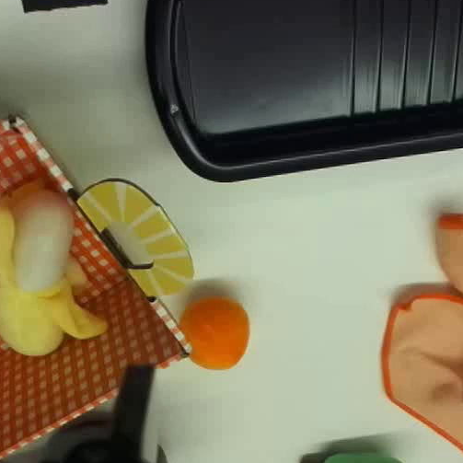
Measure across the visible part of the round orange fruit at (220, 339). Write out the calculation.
Physical size ≈ 5.4 cm
Edges: (205, 299), (230, 367)
Size in pixels = √((230 − 205)² + (367 − 299)²) = 72 px
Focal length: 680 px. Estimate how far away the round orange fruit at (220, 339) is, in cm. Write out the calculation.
Depth = focal length × physical size / size in pixels = 680 × 5.4 / 72 = 51.0 cm
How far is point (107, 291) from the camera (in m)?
0.496
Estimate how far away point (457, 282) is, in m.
0.528
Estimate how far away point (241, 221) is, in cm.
49.0
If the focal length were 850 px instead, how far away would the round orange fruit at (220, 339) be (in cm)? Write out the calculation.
Depth = focal length × physical size / size in pixels = 850 × 5.4 / 72 = 63.8 cm
